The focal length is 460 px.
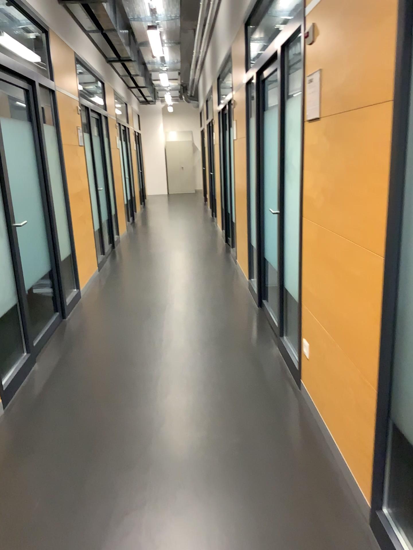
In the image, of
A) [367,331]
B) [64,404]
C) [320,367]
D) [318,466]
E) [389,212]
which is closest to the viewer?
[389,212]

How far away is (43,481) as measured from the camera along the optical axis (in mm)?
2098

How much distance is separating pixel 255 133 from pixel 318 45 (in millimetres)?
1909

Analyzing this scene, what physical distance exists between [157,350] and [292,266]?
129 cm

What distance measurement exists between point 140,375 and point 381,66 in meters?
2.35

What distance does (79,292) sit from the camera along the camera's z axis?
4.86m

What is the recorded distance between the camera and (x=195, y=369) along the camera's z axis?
3152 mm

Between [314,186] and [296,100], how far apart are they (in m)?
0.65

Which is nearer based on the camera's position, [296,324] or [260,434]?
[260,434]

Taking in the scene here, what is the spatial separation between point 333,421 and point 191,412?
34.0 inches

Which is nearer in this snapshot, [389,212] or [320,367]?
[389,212]

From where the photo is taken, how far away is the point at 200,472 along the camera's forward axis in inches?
83.7

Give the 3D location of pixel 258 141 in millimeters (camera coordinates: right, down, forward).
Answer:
(446, -1082, 3881)

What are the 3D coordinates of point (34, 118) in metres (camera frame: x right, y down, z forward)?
(-1.47, -1.30, 3.92)

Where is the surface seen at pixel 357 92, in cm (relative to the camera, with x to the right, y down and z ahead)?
(55, -64, 166)

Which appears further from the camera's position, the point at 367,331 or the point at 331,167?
the point at 331,167

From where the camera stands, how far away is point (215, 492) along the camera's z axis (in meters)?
2.00

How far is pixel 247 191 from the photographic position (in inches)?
177

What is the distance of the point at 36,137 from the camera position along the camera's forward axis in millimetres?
3875

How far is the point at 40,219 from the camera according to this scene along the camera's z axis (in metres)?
3.84

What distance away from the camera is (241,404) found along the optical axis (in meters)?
2.70

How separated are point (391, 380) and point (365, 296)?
0.32 meters

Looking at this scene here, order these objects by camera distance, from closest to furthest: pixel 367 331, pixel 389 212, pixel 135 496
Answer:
pixel 389 212 < pixel 367 331 < pixel 135 496
